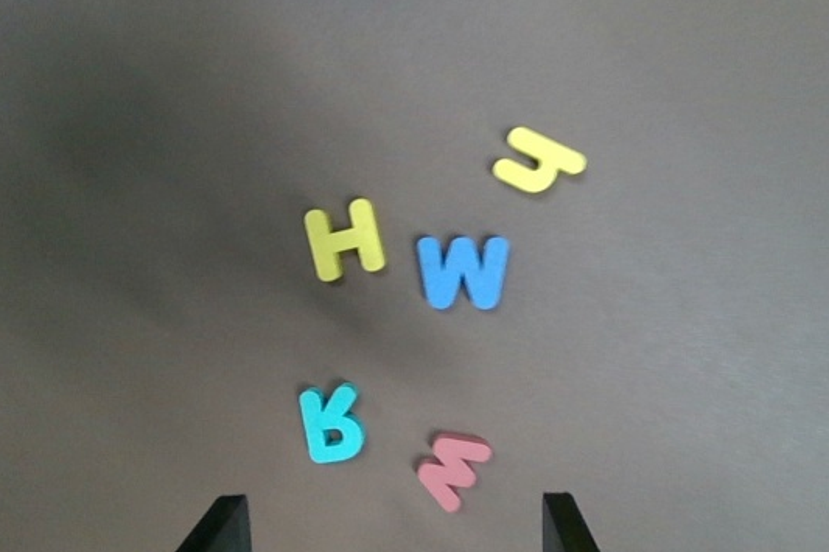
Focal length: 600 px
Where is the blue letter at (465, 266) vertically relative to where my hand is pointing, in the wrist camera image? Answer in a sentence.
In the tool frame, the blue letter at (465, 266)'s up/down displacement from the approach line is 59 mm up.
